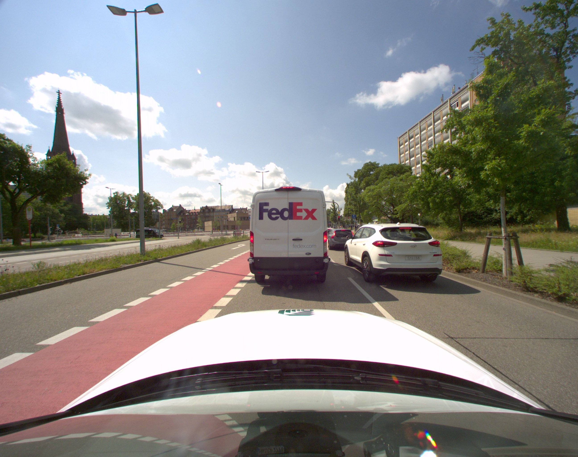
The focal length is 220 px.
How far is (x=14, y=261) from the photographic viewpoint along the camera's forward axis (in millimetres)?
13157

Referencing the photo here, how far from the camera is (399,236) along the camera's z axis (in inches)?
252

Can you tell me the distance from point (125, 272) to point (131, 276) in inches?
34.1

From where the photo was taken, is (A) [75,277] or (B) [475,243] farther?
(B) [475,243]

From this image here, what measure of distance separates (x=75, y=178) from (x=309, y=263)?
31462 mm

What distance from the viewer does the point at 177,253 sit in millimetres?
12005

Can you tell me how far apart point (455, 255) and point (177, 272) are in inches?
390

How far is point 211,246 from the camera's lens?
1724 cm

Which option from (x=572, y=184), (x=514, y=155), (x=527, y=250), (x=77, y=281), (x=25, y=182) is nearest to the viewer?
(x=514, y=155)

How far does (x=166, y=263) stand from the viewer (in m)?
9.73

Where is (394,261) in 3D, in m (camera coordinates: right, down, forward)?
(2.54, 0.85, 5.39)

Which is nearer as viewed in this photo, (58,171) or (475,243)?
(475,243)

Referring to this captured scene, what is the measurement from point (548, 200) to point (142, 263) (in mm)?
22339

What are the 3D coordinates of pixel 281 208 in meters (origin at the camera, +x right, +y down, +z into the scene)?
(-0.30, -0.46, 5.35)

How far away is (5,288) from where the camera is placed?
16.5 feet

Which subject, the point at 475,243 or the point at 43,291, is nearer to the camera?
the point at 43,291

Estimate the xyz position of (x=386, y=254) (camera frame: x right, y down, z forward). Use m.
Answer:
(2.34, 0.67, 5.43)

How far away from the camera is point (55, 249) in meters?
18.6

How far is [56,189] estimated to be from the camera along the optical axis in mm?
22377

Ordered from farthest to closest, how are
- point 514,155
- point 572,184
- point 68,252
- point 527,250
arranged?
point 68,252 → point 572,184 → point 527,250 → point 514,155

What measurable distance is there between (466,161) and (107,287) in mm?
10248

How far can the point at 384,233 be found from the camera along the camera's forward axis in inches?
222

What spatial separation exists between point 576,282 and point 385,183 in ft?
98.1
